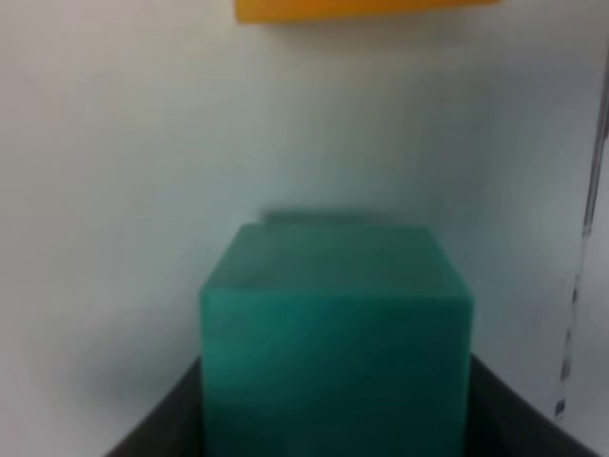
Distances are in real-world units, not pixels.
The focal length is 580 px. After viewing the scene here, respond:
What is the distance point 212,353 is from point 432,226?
0.068 m

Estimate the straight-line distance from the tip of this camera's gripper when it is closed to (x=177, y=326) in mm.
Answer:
39

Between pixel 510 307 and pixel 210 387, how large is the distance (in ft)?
0.284

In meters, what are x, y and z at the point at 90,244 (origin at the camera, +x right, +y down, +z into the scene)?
(-0.048, 0.003, 0.129)

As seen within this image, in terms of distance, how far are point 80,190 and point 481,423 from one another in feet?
0.299

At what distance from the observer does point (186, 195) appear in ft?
0.415

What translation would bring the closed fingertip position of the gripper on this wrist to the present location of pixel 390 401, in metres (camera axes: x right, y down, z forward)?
(0.010, -0.003, -0.031)

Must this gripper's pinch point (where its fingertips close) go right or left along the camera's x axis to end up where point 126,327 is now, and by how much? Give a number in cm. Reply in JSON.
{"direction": "left", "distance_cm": 4.5}

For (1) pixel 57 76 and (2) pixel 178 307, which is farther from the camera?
(2) pixel 178 307

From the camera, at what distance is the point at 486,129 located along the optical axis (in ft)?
0.419

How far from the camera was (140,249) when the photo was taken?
0.130 m

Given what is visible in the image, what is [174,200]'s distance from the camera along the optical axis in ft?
0.416

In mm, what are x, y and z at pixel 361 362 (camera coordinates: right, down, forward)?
(8, 20, 88)

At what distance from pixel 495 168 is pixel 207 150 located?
0.064m

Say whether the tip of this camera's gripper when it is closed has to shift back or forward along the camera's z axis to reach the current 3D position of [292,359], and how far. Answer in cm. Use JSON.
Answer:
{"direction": "back", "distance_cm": 3.2}

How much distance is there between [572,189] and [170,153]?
9.1cm

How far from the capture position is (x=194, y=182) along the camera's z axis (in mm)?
126

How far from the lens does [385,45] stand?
119mm

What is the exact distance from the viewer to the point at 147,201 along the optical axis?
0.414 ft

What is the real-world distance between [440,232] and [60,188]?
85 mm

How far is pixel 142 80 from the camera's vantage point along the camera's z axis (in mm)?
117

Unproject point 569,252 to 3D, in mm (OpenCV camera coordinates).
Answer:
(64, 6, 141)

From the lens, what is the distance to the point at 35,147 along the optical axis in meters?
0.120
